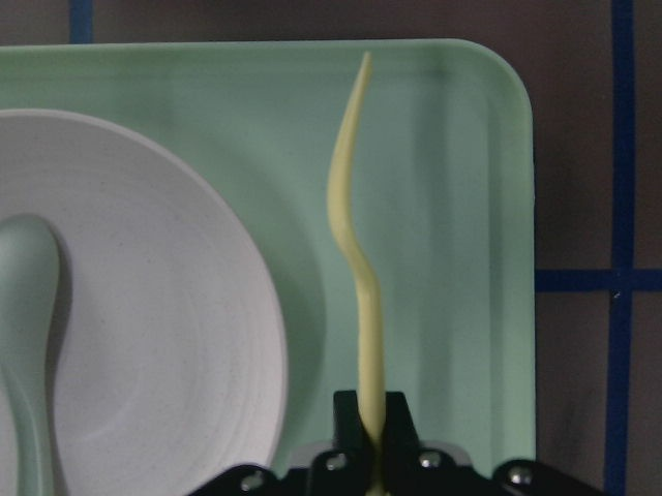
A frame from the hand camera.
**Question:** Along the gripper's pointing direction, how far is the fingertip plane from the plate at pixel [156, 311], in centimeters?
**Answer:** 4.1 cm

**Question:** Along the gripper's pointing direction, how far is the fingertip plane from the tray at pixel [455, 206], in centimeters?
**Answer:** 5.2 cm

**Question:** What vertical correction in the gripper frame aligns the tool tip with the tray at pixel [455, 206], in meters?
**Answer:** Up 0.071 m

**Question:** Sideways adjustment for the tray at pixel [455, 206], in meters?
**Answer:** Right 0.040 m

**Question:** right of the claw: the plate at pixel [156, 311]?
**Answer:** No

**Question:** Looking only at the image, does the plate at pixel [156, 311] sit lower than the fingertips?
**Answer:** No

